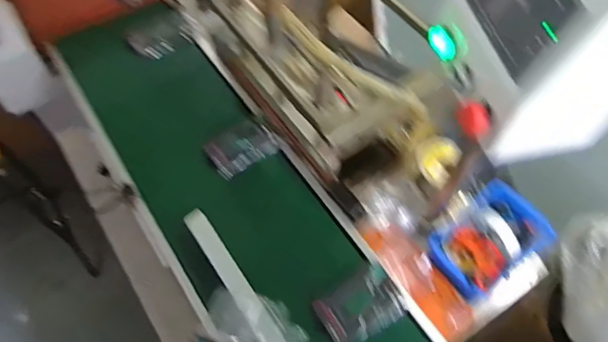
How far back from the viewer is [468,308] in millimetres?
789

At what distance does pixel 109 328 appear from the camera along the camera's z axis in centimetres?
170.8

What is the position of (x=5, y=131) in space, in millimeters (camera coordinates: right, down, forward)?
(-976, -128, 1495)

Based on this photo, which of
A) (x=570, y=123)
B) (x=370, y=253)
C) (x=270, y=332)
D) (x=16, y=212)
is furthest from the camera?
(x=16, y=212)

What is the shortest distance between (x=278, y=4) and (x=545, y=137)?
39.3 cm

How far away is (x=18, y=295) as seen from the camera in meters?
1.565

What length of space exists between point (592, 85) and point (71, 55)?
1079 mm

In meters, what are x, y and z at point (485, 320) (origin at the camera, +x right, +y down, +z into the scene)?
(0.330, 0.271, 0.815)

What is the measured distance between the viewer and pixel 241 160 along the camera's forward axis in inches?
34.07

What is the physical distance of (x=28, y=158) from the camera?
1.574 meters

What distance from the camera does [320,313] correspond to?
0.703m

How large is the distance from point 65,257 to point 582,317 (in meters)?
1.609

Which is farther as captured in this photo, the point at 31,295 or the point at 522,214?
the point at 31,295

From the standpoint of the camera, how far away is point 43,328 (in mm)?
1617

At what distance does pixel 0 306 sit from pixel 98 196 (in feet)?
3.208

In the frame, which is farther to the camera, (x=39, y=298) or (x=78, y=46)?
(x=39, y=298)

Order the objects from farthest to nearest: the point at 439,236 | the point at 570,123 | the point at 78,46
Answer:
1. the point at 78,46
2. the point at 439,236
3. the point at 570,123

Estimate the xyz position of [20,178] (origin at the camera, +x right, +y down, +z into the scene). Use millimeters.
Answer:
(-981, 26, 1578)

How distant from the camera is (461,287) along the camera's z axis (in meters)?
0.768

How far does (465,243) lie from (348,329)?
28.3 cm

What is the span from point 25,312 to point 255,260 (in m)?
1.195

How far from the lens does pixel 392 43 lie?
1.658 metres

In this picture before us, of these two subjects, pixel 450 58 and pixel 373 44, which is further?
pixel 373 44
